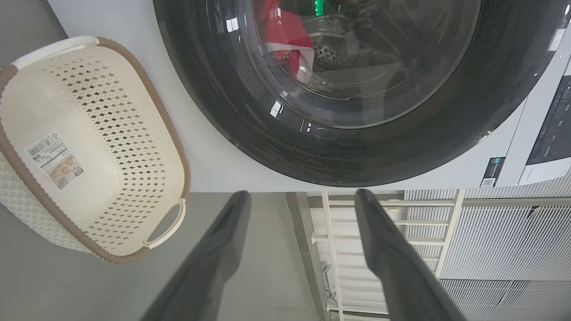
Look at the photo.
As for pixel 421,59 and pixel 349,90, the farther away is pixel 349,90.
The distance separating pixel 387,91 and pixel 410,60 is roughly 0.056 metres.
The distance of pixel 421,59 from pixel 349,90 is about 0.120 metres.
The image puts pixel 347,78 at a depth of 0.464 metres.
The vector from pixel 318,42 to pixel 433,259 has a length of 1.765 metres.
